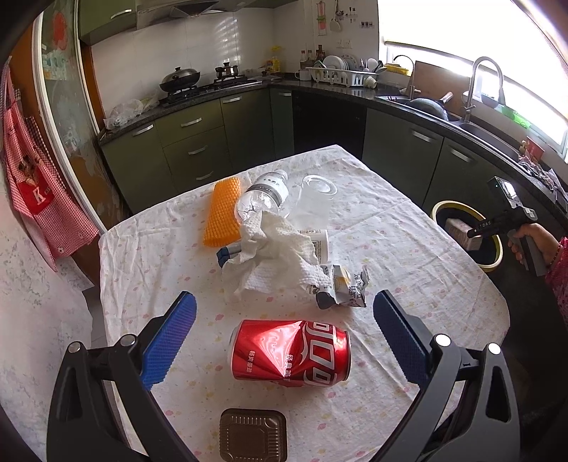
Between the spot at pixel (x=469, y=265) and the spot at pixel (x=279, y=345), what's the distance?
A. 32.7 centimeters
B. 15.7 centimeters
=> A. 32.7 centimeters
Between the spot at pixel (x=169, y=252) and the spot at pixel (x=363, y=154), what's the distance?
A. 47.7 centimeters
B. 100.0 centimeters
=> B. 100.0 centimeters
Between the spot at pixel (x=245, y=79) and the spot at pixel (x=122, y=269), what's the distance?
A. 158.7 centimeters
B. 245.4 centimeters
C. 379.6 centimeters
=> A. 158.7 centimeters
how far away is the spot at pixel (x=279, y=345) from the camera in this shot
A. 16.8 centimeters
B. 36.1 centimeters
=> A. 16.8 centimeters
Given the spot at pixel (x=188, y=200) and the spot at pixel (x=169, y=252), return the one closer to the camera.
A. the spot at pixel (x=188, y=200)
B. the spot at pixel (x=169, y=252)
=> B. the spot at pixel (x=169, y=252)
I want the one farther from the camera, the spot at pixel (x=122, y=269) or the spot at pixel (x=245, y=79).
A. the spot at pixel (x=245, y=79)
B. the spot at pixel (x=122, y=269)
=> A. the spot at pixel (x=245, y=79)
